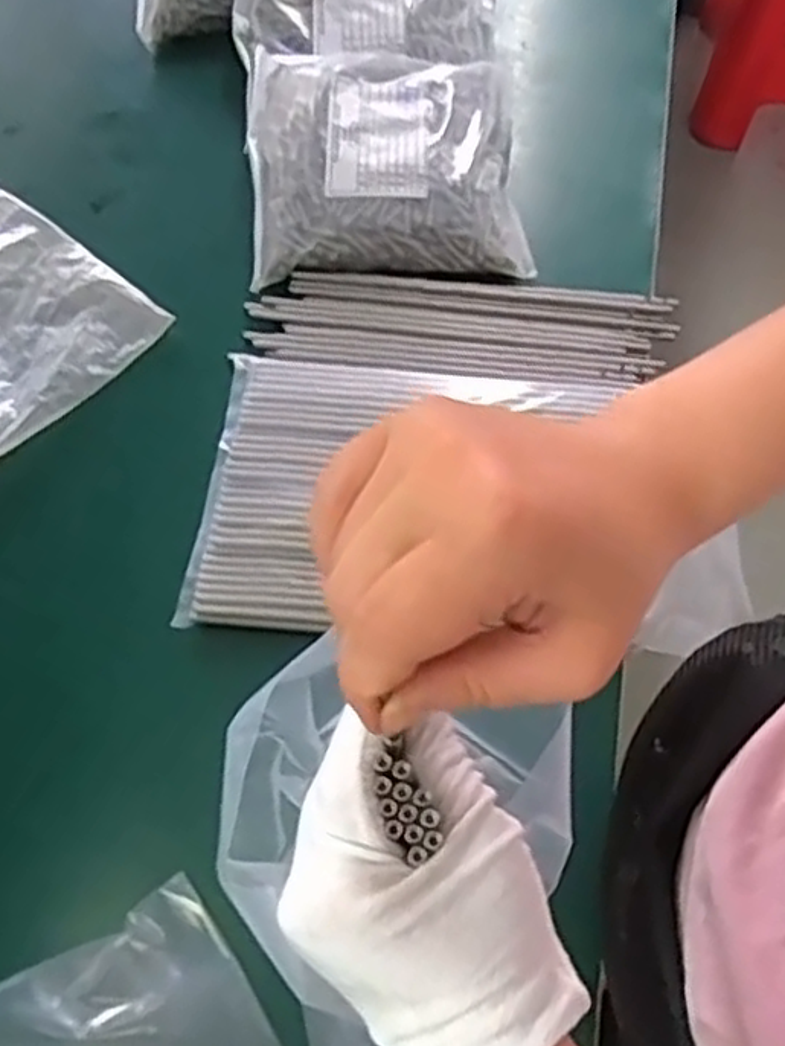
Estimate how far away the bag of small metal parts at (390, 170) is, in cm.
68.7
